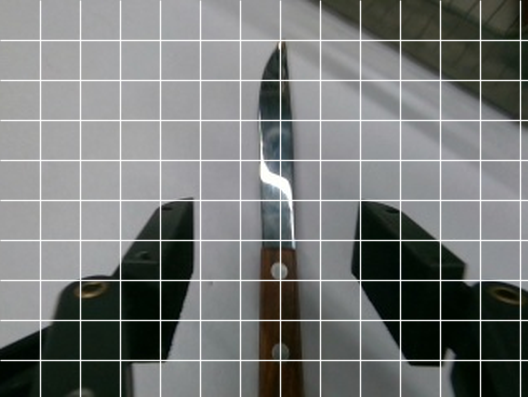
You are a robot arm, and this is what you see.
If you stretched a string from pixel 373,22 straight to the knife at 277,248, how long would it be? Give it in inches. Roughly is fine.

The distance of pixel 373,22 from the knife at 277,248 is about 5 inches.

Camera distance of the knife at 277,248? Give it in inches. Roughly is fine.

Looking through the camera, the knife at 277,248 is about 6 inches away.

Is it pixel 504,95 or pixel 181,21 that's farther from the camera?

Between pixel 504,95 and pixel 181,21, the greater distance from the camera belongs to pixel 181,21.

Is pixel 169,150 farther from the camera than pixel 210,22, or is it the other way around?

Between pixel 210,22 and pixel 169,150, the one that lies farther from the camera is pixel 210,22.

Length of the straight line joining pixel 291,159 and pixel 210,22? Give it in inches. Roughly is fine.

In the real scene, pixel 291,159 and pixel 210,22 are separated by 4 inches, point to point.

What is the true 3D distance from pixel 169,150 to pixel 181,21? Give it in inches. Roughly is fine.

The vector from pixel 169,150 to pixel 181,21 has a length of 3 inches.

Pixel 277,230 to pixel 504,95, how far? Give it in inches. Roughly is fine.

The 3D distance between pixel 277,230 and pixel 504,95 comes to 4 inches.

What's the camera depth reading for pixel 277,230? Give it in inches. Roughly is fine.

In camera coordinates, pixel 277,230 has a depth of 6 inches.

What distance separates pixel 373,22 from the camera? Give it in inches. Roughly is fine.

The camera depth at pixel 373,22 is 7 inches.

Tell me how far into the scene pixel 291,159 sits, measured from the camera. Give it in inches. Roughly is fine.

The z-distance from the camera to pixel 291,159 is 6 inches.

